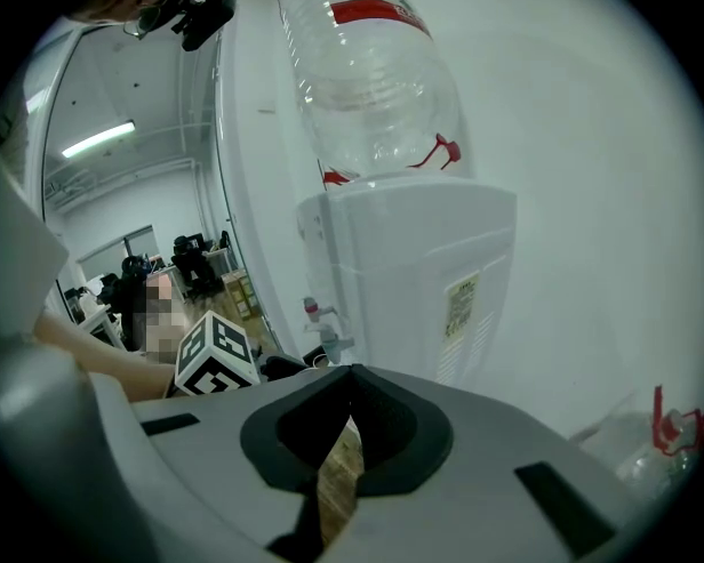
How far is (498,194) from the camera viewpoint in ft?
0.500

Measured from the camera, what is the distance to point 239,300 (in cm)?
161.0

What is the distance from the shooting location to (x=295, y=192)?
2.399 feet

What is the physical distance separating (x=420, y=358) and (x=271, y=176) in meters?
0.853

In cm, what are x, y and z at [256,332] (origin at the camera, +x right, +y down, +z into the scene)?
(-90.9, 49.3, 148.8)

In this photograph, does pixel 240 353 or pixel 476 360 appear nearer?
pixel 240 353

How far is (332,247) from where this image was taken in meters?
0.123

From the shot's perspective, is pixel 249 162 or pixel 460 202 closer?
pixel 460 202

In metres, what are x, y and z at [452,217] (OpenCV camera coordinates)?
(0.082, -0.052, 0.125)

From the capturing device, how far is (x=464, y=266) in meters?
0.151

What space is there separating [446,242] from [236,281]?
192.0cm

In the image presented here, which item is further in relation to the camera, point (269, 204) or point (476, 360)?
point (269, 204)

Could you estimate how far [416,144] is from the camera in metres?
0.185

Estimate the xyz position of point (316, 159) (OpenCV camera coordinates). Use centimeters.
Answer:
(-13.2, -45.1, 55.0)

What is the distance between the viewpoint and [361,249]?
10.1cm

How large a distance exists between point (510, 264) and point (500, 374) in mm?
307

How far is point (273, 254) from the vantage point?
74.6 centimetres

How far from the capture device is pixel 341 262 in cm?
11.8

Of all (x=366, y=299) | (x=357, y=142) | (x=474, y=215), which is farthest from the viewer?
(x=357, y=142)

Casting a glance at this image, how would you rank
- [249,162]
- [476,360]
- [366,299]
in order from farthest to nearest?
[249,162] → [476,360] → [366,299]

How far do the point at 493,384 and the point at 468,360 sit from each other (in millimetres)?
248

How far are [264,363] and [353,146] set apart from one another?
347mm

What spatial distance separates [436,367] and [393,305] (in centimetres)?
12.9
